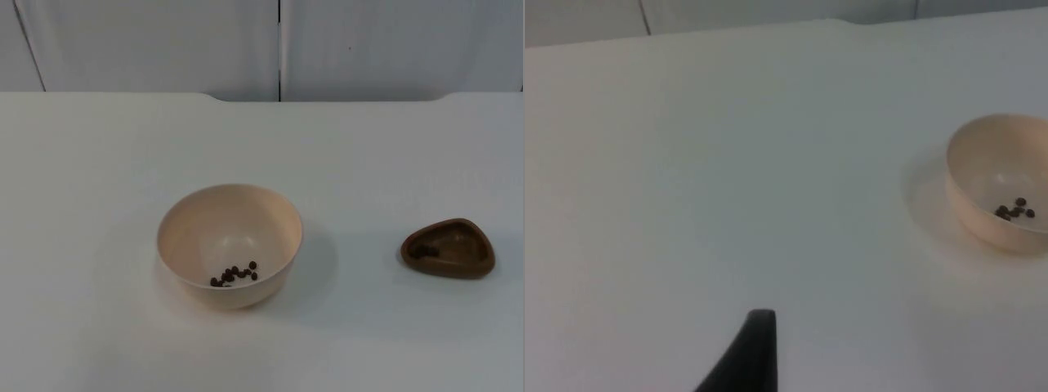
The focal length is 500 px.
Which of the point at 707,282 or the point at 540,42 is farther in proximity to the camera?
the point at 540,42

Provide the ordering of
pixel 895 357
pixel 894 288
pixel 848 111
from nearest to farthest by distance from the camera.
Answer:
pixel 895 357 < pixel 894 288 < pixel 848 111

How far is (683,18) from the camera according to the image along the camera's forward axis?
712 millimetres

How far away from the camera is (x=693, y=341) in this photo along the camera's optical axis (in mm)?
419

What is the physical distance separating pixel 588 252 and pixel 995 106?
48.9 centimetres

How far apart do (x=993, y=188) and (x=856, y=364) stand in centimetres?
24.4

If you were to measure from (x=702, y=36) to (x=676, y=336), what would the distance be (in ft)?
1.522

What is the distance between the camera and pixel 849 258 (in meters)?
0.471

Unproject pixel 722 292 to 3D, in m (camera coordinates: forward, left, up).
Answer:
(0.448, 0.060, -0.079)

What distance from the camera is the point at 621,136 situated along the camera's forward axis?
22.98 inches

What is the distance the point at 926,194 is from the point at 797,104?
200mm

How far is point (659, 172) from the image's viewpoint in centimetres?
54.6

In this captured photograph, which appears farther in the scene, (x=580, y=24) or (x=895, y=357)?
(x=580, y=24)

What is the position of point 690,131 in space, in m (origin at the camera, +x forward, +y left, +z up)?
(0.589, 0.117, 0.087)

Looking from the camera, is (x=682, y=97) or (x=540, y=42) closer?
(x=682, y=97)

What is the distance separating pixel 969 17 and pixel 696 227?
52.9 cm

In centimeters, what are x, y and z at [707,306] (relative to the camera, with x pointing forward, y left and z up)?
(44.0, 7.2, -8.9)

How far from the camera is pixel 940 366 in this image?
1.326 feet

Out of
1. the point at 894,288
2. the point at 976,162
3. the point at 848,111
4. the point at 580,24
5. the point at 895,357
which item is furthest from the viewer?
the point at 580,24

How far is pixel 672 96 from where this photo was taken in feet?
2.078

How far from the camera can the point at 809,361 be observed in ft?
1.333

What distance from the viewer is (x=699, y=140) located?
578 mm

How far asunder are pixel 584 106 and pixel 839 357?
43.7cm
